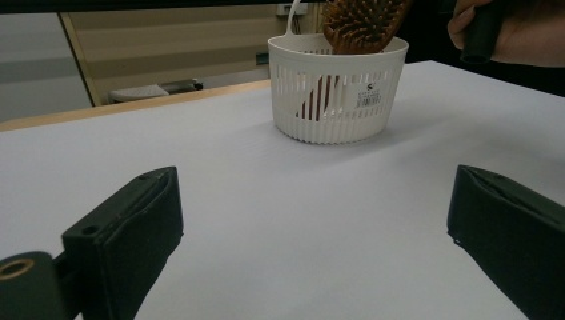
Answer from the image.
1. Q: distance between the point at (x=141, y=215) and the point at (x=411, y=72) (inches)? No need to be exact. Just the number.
24
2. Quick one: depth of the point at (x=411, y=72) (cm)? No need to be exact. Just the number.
58
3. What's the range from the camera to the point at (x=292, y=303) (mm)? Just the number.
174
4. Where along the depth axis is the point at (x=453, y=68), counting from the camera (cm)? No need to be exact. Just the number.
60
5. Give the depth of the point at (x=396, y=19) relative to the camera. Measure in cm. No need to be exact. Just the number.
30
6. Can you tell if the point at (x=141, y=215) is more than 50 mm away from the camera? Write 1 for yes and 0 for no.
1
